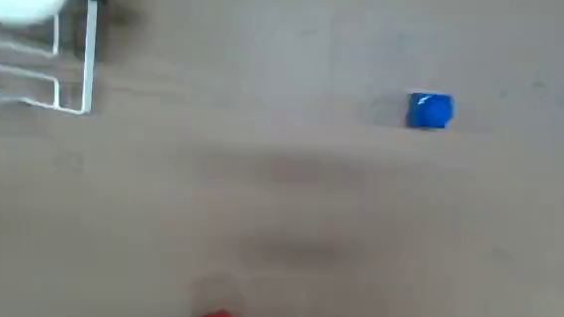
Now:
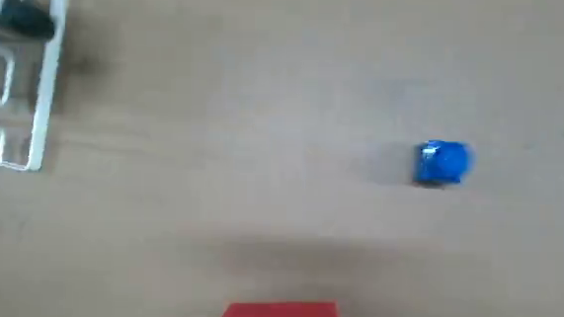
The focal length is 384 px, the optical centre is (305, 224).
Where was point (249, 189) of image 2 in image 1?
[269, 130]
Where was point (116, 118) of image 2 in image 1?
[153, 68]
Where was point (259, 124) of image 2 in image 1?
[277, 74]
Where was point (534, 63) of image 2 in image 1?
[515, 21]
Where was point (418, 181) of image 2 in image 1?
[409, 125]
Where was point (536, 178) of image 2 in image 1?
[506, 122]
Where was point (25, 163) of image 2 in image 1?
[78, 108]
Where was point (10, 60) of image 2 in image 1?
[56, 13]
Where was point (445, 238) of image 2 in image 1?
[429, 171]
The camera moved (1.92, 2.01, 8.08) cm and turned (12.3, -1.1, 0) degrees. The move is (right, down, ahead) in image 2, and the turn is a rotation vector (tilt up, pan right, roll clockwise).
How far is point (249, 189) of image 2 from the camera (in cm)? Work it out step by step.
Match in image 1: (269, 130)
Lens distortion: small
Without the rotation = (269, 130) rotated by (-12.3, 1.1, 0) degrees = (277, 214)
Shift in x = 277 − 249 = 28 px
Pixels from centre = 277 − 305 = -28 px
Depth = (focal length × move right − pixels from centre × move ahead) / shift = (384 × 1.92 − (-28) × 8.08) / 28 = (737.28 − (-226.24)) / 28 = 963.52 / 28 = 34.4 cm
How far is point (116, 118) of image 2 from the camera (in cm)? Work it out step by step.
Match in image 1: (153, 68)
Lens distortion: small
Without the rotation = (153, 68) rotated by (-12.3, 1.1, 0) degrees = (170, 158)
Shift in x = 170 − 116 = 54 px
Pixels from centre = 170 − 305 = -135 px
Depth = (focal length × move right − pixels from centre × move ahead) / shift = (384 × 1.92 − (-135) × 8.08) / 54 = (737.28 − (-1090.8)) / 54 = 1828.08 / 54 = 33.9 cm
